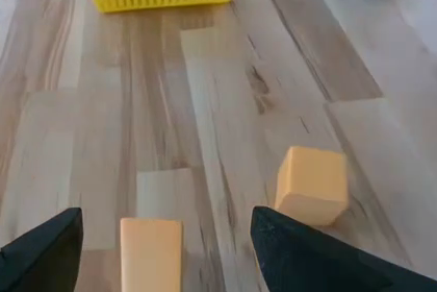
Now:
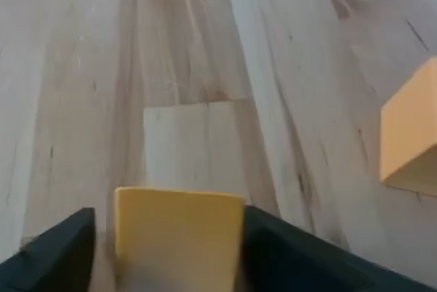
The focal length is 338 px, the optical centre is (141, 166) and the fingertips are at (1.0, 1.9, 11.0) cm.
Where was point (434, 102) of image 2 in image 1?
[291, 171]
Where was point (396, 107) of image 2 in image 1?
[282, 172]
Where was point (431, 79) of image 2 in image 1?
[288, 160]
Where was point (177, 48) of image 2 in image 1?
[158, 134]
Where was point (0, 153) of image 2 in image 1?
[48, 200]
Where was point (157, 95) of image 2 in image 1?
[145, 164]
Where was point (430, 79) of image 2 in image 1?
[288, 159]
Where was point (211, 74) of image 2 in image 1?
[179, 151]
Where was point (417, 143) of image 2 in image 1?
[282, 193]
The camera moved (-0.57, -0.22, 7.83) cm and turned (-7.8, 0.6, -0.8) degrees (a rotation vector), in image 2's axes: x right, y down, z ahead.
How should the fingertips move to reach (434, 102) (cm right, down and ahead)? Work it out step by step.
Match in image 1: (291, 171)
Lens distortion: small
Corrected for the turn = (291, 171) rotated by (7.8, -0.6, 0.8) degrees = (288, 127)
Disparity in x = 288 - 434 = -146 px
Pixels from centre = 288 - 141 = 147 px
Depth = (focal length · move right - pixels from centre · move ahead) / disparity = (338 · (-0.57) - 147 · 7.83) / (-146) = (-192.66 - 1151.01) / (-146) = -1343.67 / (-146) = 9.2 cm
Right of the camera = (x - centre x) · depth / focal length = (434 - 141) · 9.2 / 338 = 8.0 cm
Down from the camera = (y - centre y) · depth / focal length = (102 - 166) · 9.2 / 338 = -1.7 cm
From the fingertips = (right, down, depth) - fingertips = (8.0, -1.7, 9.2) - (1.0, 1.9, 11.0) = (7.0, -3.6, -1.8) cm
Between the fingers? no
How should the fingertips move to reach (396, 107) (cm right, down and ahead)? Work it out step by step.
Match in image 1: (282, 172)
Lens distortion: small
Corrected for the turn = (282, 172) rotated by (7.8, -0.6, 0.8) degrees = (279, 128)
Disparity in x = 279 - 396 = -117 px
Pixels from centre = 279 - 141 = 138 px
Depth = (focal length · move right - pixels from centre · move ahead) / disparity = (338 · (-0.57) - 138 · 7.83) / (-117) = (-192.66 - 1080.54) / (-117) = -1273.2 / (-117) = 10.9 cm
Right of the camera = (x - centre x) · depth / focal length = (396 - 141) · 10.9 / 338 = 8.2 cm
Down from the camera = (y - centre y) · depth / focal length = (107 - 166) · 10.9 / 338 = -1.9 cm
From the fingertips = (right, down, depth) - fingertips = (8.2, -1.9, 10.9) - (1.0, 1.9, 11.0) = (7.2, -3.8, -0.1) cm
Between the fingers? no
